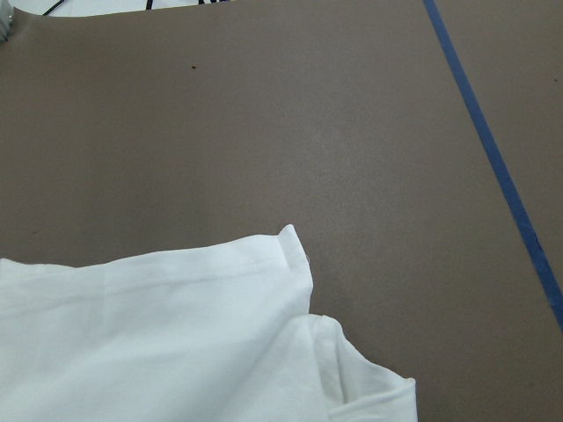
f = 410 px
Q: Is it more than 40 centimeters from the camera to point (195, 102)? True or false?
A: False.
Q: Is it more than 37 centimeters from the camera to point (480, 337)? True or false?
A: False.
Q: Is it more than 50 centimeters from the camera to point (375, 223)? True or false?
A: False.
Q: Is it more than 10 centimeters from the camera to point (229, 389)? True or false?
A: True.
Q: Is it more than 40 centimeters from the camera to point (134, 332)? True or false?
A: False.
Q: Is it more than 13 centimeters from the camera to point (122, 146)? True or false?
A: True.
